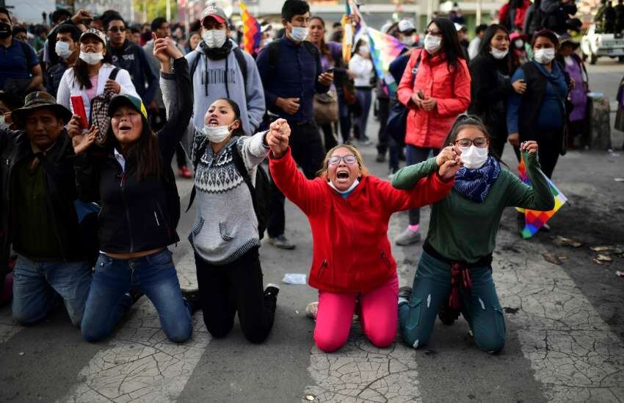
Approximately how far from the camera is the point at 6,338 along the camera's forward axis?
167 inches

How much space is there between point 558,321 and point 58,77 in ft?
16.9

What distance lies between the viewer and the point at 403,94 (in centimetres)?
595

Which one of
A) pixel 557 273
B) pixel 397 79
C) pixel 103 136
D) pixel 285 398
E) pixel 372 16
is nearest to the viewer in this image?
pixel 285 398

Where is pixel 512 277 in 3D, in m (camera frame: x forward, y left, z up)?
(5.13, -1.67, -0.63)

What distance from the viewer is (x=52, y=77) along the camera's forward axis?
6.36 meters

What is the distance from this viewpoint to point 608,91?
1477 cm

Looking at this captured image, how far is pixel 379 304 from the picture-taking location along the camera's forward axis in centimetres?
404

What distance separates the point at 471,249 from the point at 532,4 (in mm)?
9720

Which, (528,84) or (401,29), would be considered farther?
(401,29)

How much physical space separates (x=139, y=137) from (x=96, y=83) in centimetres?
169

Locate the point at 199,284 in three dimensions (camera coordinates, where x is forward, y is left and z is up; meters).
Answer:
(4.16, 0.76, -0.56)

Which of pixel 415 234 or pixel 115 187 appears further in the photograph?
pixel 415 234

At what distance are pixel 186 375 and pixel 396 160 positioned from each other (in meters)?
5.23

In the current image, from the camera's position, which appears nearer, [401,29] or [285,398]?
[285,398]

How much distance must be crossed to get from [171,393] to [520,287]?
2.89 meters

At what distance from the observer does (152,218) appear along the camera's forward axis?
401cm

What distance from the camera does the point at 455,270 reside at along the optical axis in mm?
3936

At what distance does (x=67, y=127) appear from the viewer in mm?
4082

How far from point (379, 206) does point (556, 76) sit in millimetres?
3165

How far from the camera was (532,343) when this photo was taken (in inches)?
159

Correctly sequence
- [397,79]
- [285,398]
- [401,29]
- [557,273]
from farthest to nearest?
[401,29] → [397,79] → [557,273] → [285,398]

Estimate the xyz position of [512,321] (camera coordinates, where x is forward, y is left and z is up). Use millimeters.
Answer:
(4348, -1416, -850)
